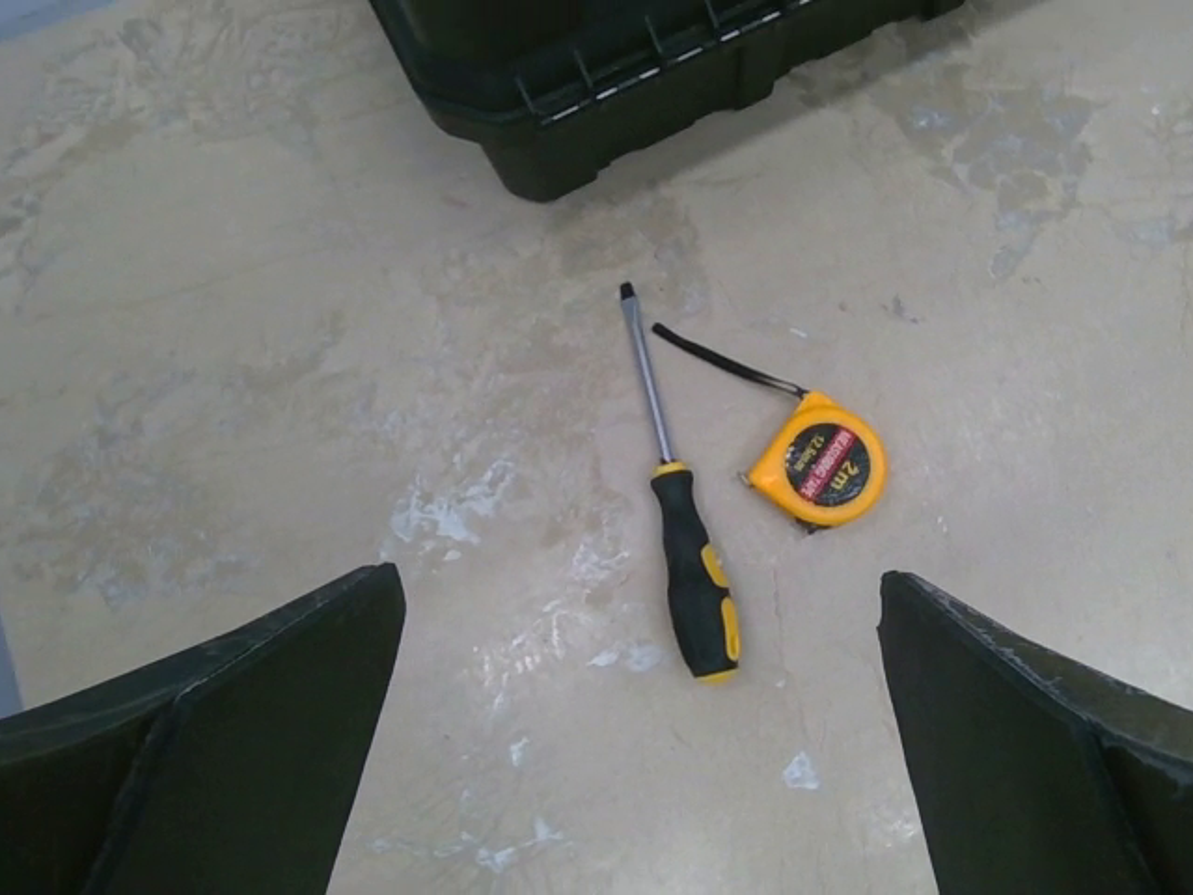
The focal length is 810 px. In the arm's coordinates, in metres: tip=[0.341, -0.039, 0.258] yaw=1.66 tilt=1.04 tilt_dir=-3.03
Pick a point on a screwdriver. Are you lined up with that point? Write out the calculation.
Screwdriver: at (703, 614)
Where the gripper would land if it went straight down: (677, 604)
Offset right in the picture ≈ 0.012 m
Offset up in the picture ≈ -0.004 m
Picture right, in the arm's axes = (cos(yaw), sin(yaw)) = (cos(1.66), sin(1.66)) = (-0.089, 0.996)
Picture up, in the arm's axes = (-sin(yaw), cos(yaw)) = (-0.996, -0.089)
Move = offset right × picture right + offset up × picture up = 0.012 × (-0.089, 0.996) + (-0.004) × (-0.996, -0.089) = (0.003, 0.012) m
Goal = tip + move = (0.341, -0.039) + (0.003, 0.012) = (0.344, -0.027) m
Distance to move = √(0.003² + 0.012²) = 0.012 m
Lined up (within 0.02 m)? 0.012 < 0.02, so yes
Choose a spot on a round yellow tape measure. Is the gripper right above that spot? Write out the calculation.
Round yellow tape measure: at (817, 474)
Where the gripper would land if it went straight down: (677, 604)
Offset right in the picture ≈ 0.066 m
Offset up in the picture ≈ 0.060 m
Picture right, in the arm's axes = (cos(yaw), sin(yaw)) = (cos(1.66), sin(1.66)) = (-0.089, 0.996)
Picture up, in the arm's axes = (-sin(yaw), cos(yaw)) = (-0.996, -0.089)
Move = offset right × picture right + offset up × picture up = 0.066 × (-0.089, 0.996) + 0.060 × (-0.996, -0.089) = (-0.066, 0.060) m
Goal = tip + move = (0.341, -0.039) + (-0.066, 0.060) = (0.275, 0.021) m
Distance to move = √((-0.066)² + 0.060²) = 0.089 m
Lined up (within 0.02 m)? 0.089 ≥ 0.02, so no
